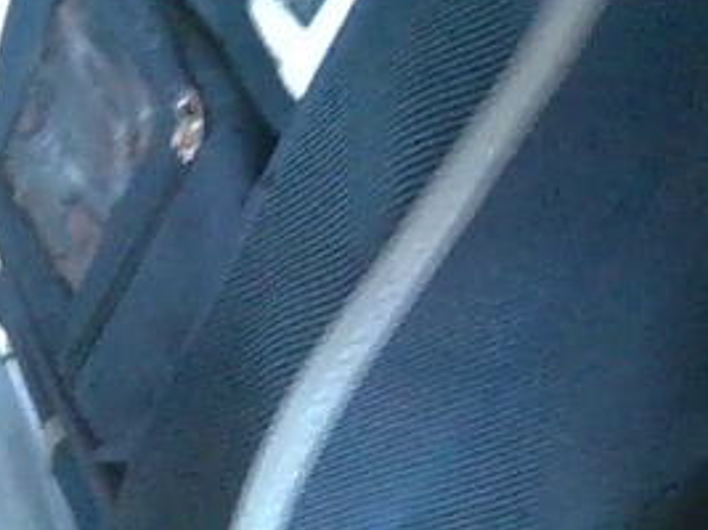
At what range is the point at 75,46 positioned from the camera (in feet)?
1.100

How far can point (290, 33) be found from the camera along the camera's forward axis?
0.861ft

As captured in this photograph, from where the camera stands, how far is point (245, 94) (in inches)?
10.84

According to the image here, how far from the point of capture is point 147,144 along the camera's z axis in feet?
1.002

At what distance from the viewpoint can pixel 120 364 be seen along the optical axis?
322mm

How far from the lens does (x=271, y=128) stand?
0.268 meters

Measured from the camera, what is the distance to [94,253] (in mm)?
333

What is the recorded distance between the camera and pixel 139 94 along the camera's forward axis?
30.8 centimetres

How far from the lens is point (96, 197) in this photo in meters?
0.330
